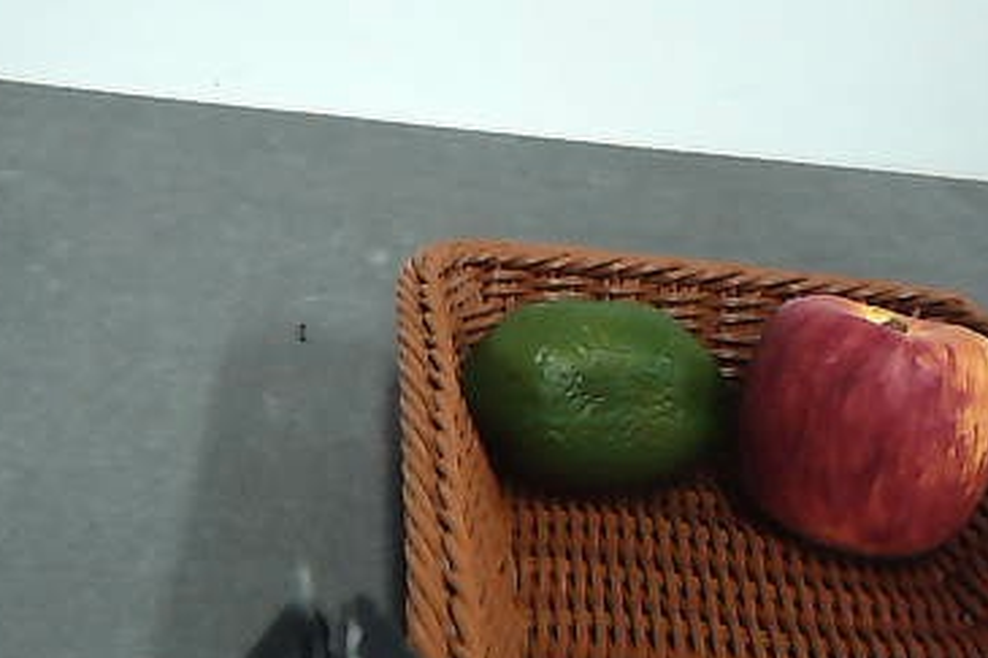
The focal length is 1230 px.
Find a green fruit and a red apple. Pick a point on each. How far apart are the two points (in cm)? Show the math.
Green fruit: pixel (591, 391), depth ≈ 35.1 cm
Red apple: pixel (875, 410), depth ≈ 33.1 cm
Offset across the image ≈ 7.2 cm
Depth offset = 35.1 − 33.1 = 2.0 cm
Distance = √(offset across the image² + depth offset²) = √(7.2² + 2.0²) = 7.5 cm
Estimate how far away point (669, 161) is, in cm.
72.6
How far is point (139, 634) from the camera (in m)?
0.319
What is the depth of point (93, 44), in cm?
71.8
